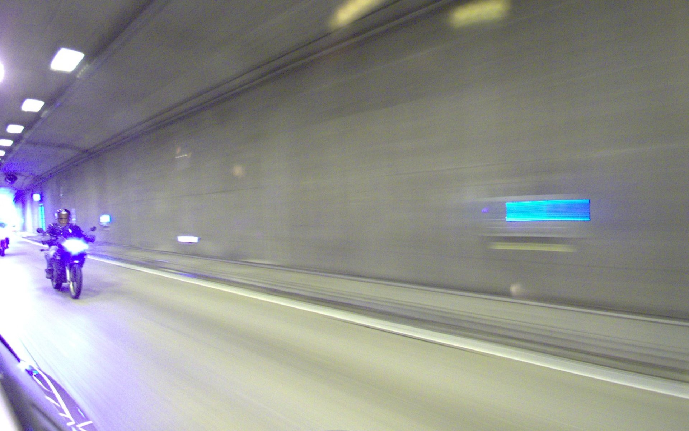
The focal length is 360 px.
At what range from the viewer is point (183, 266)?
419 inches

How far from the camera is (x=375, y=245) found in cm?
704

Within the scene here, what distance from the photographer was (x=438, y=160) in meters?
6.11

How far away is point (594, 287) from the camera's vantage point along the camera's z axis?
4705 mm

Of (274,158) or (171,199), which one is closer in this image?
(274,158)

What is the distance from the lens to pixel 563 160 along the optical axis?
4914 mm

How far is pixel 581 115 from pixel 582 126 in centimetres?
15

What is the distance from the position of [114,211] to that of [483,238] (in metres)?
17.8

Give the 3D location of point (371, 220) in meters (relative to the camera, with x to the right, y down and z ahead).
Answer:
(0.63, 0.13, 7.06)

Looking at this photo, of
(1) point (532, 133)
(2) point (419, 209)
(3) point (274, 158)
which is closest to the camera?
(1) point (532, 133)

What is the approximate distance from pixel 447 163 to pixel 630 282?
9.54 ft

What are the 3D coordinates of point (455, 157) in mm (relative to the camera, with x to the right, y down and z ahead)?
(1911, -915, 5897)

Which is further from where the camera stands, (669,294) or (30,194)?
(30,194)

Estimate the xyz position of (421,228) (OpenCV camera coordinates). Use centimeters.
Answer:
(145, 25, 636)

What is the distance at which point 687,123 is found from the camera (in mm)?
4096

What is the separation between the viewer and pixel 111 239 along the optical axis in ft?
59.0

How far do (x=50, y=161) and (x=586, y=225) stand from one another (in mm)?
28661

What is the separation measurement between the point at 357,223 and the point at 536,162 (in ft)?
11.1

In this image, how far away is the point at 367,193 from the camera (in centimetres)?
709

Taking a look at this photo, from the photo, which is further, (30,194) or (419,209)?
(30,194)

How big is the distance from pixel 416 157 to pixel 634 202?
3070 millimetres

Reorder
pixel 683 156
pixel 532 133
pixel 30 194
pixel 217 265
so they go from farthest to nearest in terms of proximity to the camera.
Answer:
pixel 30 194, pixel 217 265, pixel 532 133, pixel 683 156

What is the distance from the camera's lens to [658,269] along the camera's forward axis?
14.0ft
